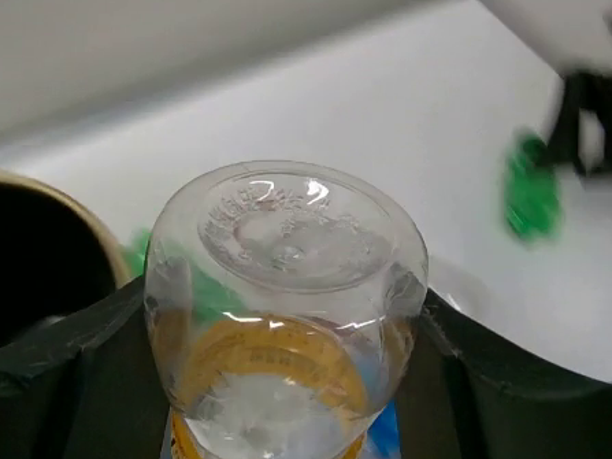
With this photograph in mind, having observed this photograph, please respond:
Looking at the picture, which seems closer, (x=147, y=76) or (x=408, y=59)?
(x=147, y=76)

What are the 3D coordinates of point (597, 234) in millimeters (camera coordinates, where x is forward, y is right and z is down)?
(657, 359, 7)

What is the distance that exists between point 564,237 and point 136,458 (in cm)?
64.8

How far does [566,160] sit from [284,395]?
18.92 inches

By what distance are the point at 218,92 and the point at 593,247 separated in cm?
51.6

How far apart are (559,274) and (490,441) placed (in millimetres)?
628

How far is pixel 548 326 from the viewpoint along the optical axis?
1.947 ft

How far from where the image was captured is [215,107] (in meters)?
0.71

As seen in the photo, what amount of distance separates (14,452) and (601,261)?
695mm

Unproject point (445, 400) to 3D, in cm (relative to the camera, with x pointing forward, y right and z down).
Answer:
(8.2, 2.1, 2.6)

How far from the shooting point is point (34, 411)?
6.8cm

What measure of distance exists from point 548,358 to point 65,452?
23.18 inches

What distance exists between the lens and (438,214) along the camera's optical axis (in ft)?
2.15

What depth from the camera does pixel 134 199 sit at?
633mm

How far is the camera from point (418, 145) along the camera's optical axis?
70.5 cm

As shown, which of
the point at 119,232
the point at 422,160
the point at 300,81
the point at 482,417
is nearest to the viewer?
the point at 482,417

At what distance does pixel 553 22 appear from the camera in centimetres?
77.5

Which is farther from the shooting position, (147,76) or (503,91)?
(503,91)

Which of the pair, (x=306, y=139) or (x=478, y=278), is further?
(x=306, y=139)

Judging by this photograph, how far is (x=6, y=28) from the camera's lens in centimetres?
55.0

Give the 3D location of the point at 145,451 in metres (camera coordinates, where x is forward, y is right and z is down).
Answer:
(0.113, -0.034, 0.046)

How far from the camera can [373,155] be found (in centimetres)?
69.1

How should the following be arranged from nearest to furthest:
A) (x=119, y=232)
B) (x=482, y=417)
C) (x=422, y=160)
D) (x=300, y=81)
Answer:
(x=482, y=417), (x=119, y=232), (x=422, y=160), (x=300, y=81)
